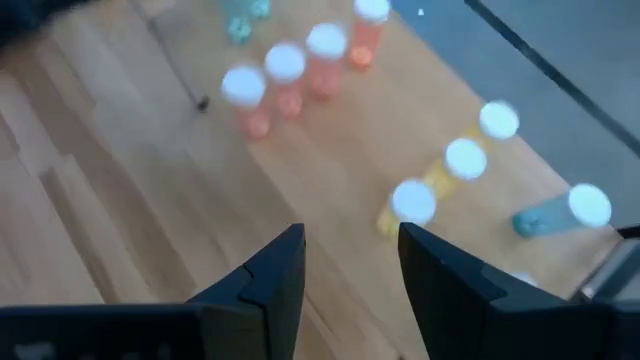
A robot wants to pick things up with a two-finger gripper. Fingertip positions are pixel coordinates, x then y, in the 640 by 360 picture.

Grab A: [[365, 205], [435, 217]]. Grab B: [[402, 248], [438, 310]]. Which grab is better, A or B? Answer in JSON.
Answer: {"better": "A", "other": "finger_hits_object"}

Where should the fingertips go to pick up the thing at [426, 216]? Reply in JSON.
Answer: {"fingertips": [[376, 186], [426, 241]]}

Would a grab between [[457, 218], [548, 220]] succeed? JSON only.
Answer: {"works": false, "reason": "finger_hits_object"}

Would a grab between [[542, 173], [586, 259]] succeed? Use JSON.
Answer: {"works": true}

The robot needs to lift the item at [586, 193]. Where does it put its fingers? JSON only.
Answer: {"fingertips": [[538, 185], [573, 250]]}

